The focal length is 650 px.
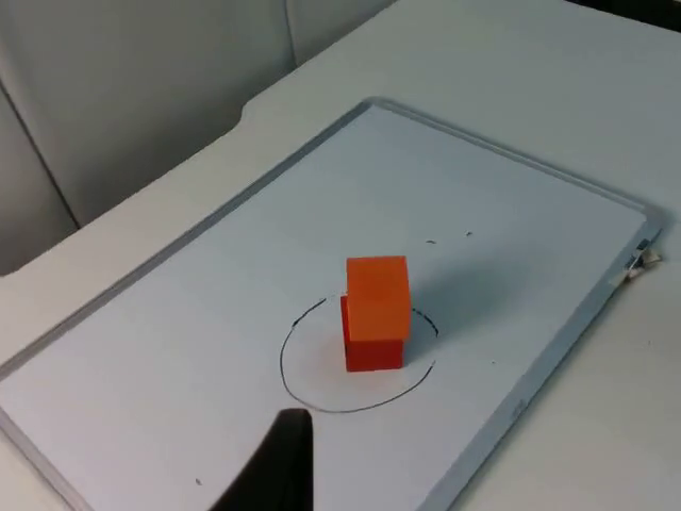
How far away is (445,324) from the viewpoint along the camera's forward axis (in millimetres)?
595

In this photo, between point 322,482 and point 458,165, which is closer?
point 322,482

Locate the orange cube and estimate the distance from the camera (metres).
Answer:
(377,297), 0.494 metres

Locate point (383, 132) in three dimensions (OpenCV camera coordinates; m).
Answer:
(0.048, -0.166, 0.800)

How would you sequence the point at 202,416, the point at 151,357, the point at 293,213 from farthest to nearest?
the point at 293,213 → the point at 151,357 → the point at 202,416

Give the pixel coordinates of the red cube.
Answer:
(372, 350)

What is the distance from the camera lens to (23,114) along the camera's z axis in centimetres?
68.8

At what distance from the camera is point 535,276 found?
2.059 feet

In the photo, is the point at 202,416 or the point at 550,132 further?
the point at 550,132

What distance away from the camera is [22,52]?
0.655 m

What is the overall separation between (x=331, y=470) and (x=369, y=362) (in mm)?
95

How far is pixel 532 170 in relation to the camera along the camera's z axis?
0.733 m

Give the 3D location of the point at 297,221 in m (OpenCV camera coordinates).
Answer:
(-0.050, -0.049, 0.703)

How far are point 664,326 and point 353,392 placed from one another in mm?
284

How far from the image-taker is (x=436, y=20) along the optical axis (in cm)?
98.5

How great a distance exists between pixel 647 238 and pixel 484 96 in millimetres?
298

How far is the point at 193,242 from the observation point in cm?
69.3

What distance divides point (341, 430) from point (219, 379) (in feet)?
0.390

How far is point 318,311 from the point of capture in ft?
2.008
